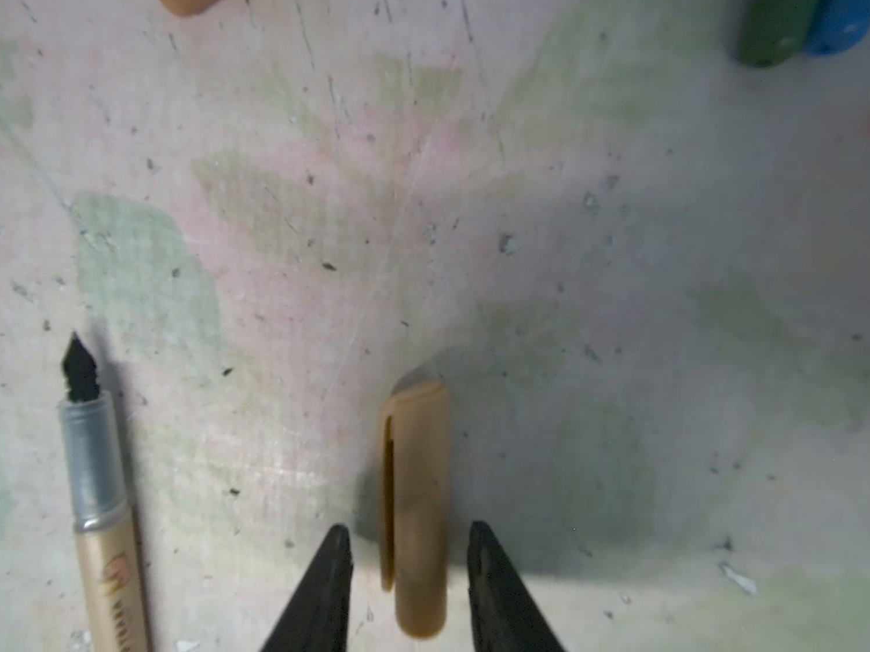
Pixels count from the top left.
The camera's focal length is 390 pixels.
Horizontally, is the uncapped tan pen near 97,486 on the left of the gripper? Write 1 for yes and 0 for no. 1
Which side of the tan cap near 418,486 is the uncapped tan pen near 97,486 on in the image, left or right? left
